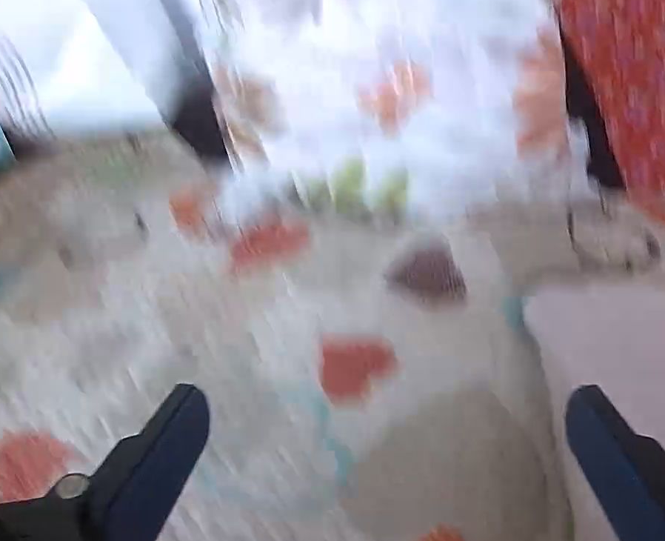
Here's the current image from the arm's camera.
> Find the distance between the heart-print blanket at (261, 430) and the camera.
27.0 cm.
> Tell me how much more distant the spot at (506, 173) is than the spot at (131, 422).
16.1 cm.
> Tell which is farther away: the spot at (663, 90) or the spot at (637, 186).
The spot at (637, 186).
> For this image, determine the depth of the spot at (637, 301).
30.3 cm.
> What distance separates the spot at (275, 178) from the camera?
47.0 cm.
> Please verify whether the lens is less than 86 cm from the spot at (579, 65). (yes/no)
Yes.
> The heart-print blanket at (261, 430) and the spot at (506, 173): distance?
33.7 cm.
